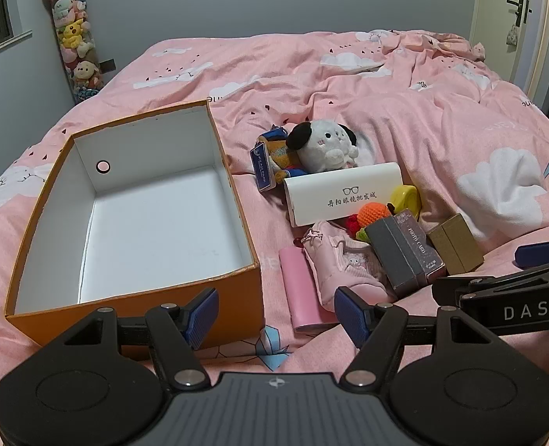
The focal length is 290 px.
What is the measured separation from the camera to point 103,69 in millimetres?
1531

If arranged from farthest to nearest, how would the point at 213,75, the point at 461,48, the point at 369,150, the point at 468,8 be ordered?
the point at 468,8 → the point at 461,48 → the point at 213,75 → the point at 369,150

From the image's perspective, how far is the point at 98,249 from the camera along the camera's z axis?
348 mm

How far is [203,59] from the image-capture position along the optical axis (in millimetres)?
728

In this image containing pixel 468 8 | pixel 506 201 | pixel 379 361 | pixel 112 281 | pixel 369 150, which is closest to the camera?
pixel 379 361

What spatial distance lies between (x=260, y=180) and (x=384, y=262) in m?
0.20

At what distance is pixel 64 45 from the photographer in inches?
46.20

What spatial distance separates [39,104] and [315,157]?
187.0cm

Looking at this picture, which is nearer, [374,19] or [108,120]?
[108,120]

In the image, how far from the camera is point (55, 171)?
297mm

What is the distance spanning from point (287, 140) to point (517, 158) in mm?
318

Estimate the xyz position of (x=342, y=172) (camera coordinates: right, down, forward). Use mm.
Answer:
(88, -65, 365)

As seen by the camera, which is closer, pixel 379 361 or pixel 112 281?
pixel 379 361

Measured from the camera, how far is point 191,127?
0.40m

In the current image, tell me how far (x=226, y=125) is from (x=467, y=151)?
0.41 metres

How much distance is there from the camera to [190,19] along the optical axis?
4.639ft

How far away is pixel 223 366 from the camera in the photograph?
267mm

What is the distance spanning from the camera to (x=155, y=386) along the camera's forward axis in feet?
0.17

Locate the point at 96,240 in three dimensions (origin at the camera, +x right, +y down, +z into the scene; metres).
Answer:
(-0.253, 0.025, 0.358)

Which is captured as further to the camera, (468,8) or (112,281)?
(468,8)

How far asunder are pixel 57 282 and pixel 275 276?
26.6 centimetres

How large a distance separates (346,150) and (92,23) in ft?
6.38

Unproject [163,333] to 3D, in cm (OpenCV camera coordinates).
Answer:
(-3.4, 3.4, 8.0)
